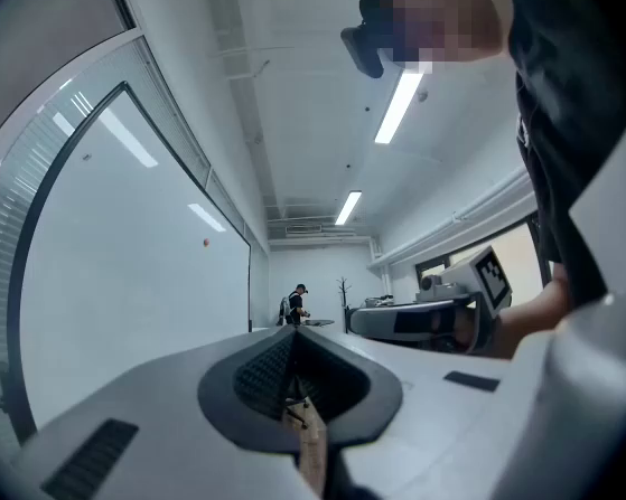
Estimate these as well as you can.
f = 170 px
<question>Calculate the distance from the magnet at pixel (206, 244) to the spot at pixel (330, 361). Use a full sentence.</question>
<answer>A straight line from the magnet at pixel (206, 244) to the spot at pixel (330, 361) would be 0.71 meters long.</answer>
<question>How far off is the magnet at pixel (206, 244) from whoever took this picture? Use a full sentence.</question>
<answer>From where the picture was taken, the magnet at pixel (206, 244) is about 0.62 meters away.</answer>
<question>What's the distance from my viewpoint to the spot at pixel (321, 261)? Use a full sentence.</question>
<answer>The depth of the spot at pixel (321, 261) is 4.76 meters.</answer>
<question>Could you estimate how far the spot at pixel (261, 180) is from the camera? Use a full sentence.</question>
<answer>The image puts the spot at pixel (261, 180) at a depth of 3.05 meters.</answer>
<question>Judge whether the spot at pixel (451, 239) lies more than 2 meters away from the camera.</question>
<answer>Yes.</answer>
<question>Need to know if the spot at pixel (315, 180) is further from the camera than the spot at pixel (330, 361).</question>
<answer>Yes.</answer>
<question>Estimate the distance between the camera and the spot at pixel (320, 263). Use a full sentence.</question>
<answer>The spot at pixel (320, 263) has a depth from the camera of 4.74 meters.</answer>
